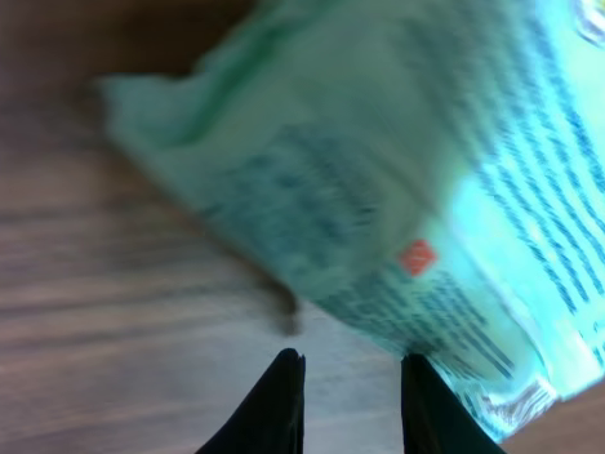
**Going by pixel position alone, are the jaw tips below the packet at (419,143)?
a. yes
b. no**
a.

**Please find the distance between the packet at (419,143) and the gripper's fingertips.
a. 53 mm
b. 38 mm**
a.

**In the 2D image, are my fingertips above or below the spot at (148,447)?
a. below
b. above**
b.

